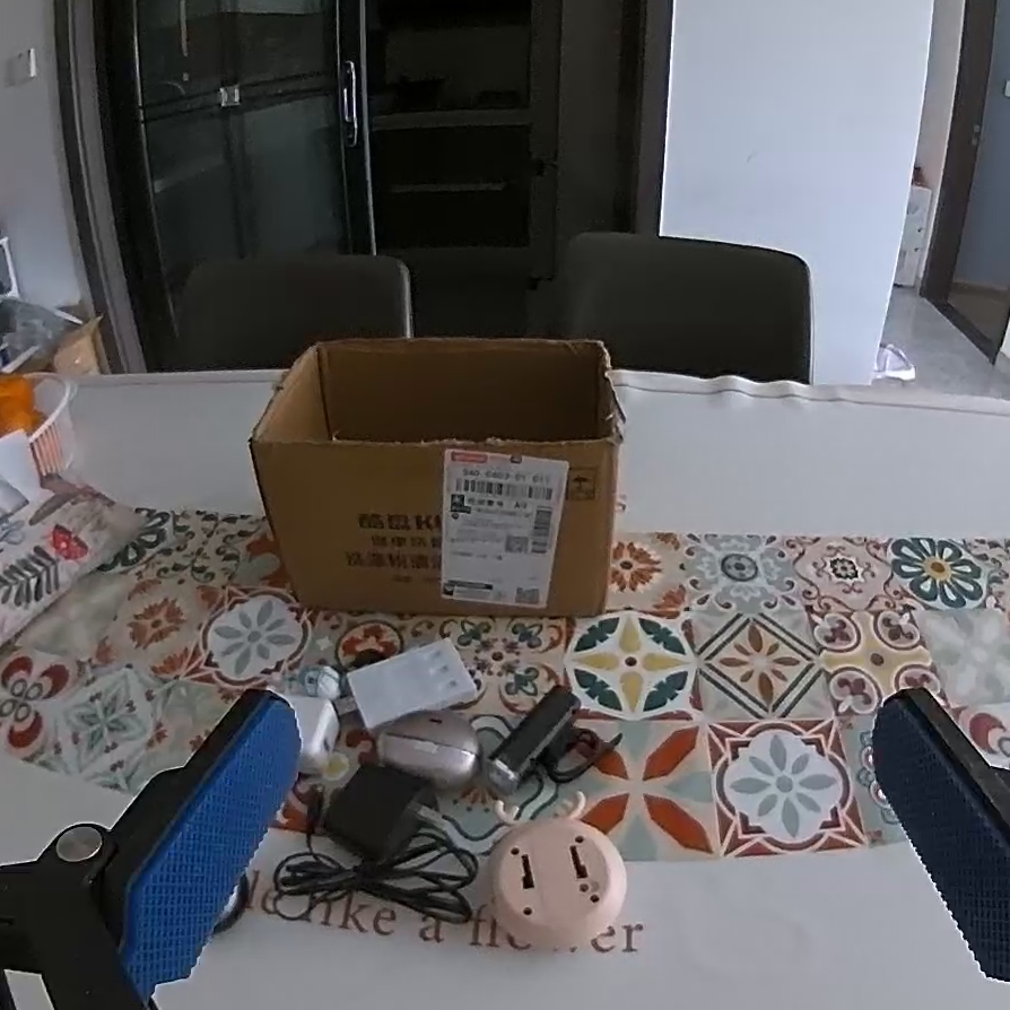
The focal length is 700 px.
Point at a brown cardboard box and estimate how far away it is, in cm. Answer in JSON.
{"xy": [459, 408], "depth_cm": 55.3}
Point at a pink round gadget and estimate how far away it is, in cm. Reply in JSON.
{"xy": [559, 872], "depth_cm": 31.2}
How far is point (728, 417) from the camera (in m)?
0.753
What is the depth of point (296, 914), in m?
0.308
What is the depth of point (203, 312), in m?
0.859
